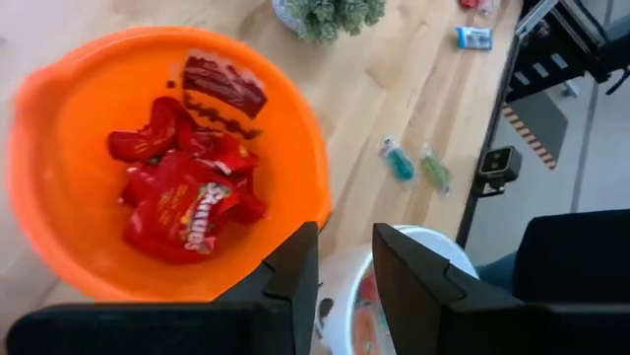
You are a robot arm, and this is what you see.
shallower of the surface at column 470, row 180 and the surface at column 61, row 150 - The surface at column 61, row 150
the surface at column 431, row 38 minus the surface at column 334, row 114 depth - 4.1 in
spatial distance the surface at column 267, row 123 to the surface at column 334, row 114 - 6.2 in
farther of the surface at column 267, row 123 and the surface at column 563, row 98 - The surface at column 563, row 98
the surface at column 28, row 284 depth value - 9.4 in
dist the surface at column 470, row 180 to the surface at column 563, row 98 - 97.4 in
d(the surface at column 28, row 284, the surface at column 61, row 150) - 5.5 in
